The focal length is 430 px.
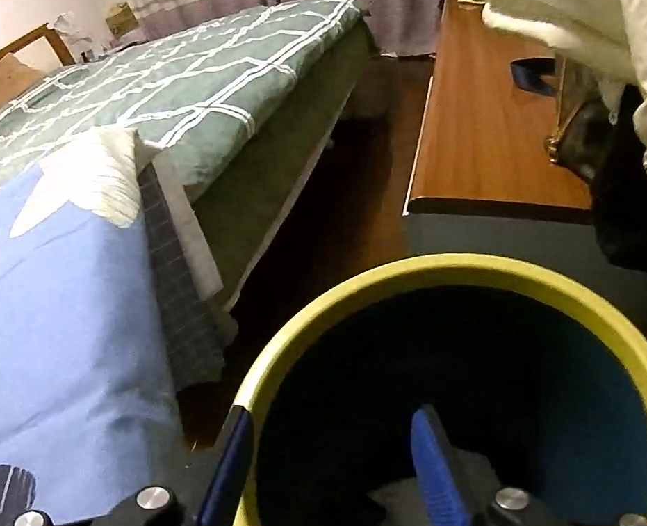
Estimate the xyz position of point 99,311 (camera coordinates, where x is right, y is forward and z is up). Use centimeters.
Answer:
(-12.4, 21.3, -2.4)

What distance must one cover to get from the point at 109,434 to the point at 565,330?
9.72 inches

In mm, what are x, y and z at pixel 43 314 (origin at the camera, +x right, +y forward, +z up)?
(-172, 220, -26)

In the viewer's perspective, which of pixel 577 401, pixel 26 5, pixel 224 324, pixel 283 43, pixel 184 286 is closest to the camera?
pixel 577 401

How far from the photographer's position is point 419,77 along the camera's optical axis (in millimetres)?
2369

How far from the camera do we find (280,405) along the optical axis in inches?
8.70

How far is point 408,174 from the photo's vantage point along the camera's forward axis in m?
1.688

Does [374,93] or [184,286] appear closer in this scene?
[184,286]

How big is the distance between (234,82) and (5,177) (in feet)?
2.773

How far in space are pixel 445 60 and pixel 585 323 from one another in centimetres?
82.3

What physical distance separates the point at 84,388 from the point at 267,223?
903 mm

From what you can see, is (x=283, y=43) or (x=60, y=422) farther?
(x=283, y=43)

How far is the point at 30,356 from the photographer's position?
197 mm

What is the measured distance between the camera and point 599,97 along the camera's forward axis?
391 millimetres

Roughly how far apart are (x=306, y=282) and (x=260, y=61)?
691 mm

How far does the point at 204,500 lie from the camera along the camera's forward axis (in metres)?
0.077

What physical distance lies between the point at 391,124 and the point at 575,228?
1.722m

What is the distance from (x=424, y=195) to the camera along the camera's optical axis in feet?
1.664

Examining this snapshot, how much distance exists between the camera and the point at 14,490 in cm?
13.8

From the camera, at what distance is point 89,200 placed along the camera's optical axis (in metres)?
0.301

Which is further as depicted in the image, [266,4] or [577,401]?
[266,4]

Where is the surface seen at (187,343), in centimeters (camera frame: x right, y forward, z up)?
(-20.7, 61.7, -11.8)

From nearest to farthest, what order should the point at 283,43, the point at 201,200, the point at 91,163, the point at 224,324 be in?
the point at 91,163
the point at 224,324
the point at 201,200
the point at 283,43
